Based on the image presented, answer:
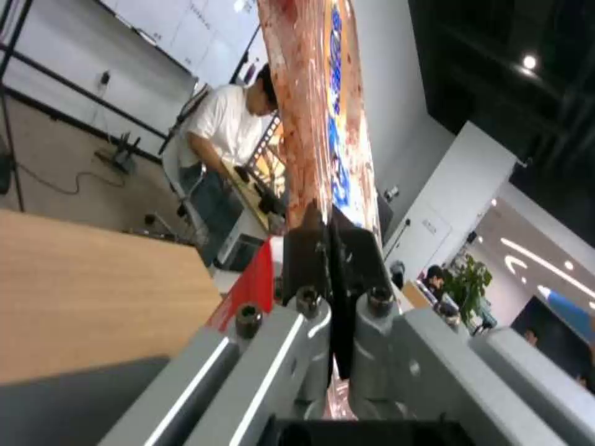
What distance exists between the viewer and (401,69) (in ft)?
15.738

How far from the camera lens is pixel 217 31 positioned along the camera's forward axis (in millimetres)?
2959

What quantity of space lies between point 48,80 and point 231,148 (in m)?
1.496

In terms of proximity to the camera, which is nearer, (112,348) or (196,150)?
(112,348)

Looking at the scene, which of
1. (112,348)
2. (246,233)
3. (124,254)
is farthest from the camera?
(246,233)

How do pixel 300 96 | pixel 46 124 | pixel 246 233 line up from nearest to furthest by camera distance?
pixel 300 96, pixel 246 233, pixel 46 124

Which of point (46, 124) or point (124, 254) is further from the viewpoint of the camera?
point (46, 124)

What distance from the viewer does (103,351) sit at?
1.514ft

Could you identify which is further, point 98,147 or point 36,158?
point 98,147

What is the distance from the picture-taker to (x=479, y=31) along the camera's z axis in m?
4.315

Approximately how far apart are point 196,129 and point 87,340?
5.236 ft

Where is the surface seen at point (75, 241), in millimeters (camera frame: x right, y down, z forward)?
(-423, 24, 574)

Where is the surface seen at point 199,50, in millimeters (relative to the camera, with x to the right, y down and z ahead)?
(-950, -1268, 2923)

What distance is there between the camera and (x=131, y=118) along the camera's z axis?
281.7cm

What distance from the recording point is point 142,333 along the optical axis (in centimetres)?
53.5

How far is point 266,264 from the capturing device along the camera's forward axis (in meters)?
0.322

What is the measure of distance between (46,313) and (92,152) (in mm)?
2508

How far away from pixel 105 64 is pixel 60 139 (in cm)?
59.9

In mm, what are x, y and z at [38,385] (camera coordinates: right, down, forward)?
(-321, 150, 371)

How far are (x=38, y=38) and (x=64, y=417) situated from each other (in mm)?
2655

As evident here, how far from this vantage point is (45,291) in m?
0.465

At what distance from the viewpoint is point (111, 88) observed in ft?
8.612

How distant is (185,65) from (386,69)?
9.666 ft
